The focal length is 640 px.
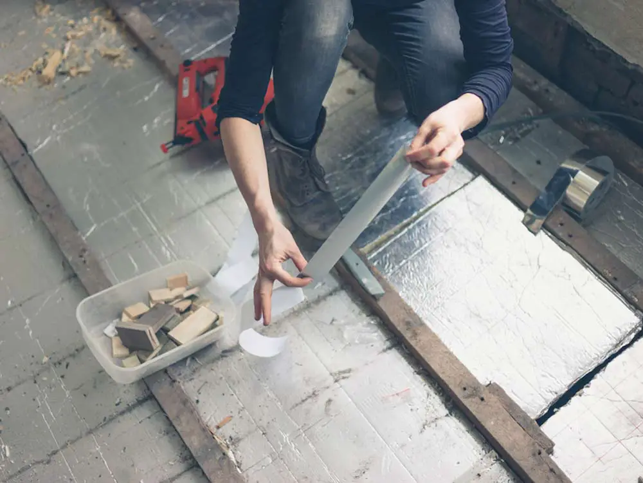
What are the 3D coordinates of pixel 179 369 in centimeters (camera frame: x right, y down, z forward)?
(-36, 32, 162)

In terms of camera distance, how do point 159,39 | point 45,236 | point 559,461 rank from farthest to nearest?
point 159,39
point 45,236
point 559,461

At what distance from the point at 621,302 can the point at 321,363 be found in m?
0.80

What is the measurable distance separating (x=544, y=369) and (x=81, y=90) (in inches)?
66.1

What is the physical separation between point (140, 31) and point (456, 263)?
1347 mm

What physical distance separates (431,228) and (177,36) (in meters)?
1.16

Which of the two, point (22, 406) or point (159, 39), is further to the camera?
point (159, 39)

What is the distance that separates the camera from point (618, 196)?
1.86 metres

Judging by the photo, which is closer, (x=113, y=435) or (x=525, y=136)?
(x=113, y=435)

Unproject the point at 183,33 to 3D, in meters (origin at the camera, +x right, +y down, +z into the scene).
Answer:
(-0.49, -0.74, 2.28)

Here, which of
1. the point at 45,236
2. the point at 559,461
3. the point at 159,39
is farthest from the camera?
the point at 159,39

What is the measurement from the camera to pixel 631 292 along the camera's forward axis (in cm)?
166

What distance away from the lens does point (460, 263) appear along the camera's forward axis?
69.4 inches

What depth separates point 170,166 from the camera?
198 cm

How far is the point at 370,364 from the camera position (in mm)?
1615

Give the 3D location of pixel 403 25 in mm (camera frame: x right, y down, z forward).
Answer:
(193, -508, 1513)

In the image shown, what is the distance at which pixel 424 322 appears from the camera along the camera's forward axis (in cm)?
166

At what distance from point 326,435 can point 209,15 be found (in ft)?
5.12

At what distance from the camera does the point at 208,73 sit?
208 cm

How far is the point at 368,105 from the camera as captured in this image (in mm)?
2068

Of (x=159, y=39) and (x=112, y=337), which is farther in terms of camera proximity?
(x=159, y=39)

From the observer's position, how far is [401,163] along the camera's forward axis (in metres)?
1.24

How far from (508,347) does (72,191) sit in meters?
1.33
